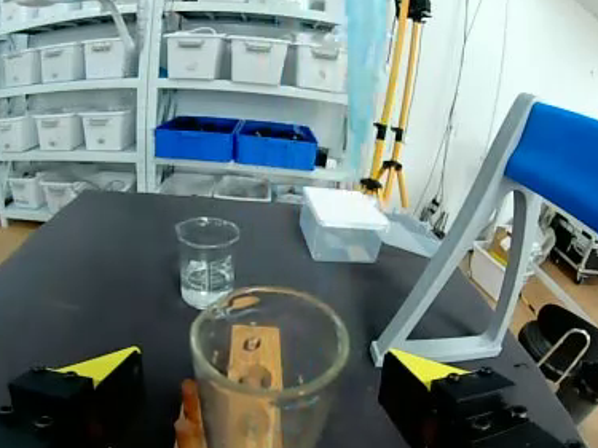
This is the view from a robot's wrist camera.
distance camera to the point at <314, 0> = 1.5 meters
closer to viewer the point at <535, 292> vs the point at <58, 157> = the point at <58, 157>
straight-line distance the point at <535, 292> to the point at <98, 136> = 3.0 meters
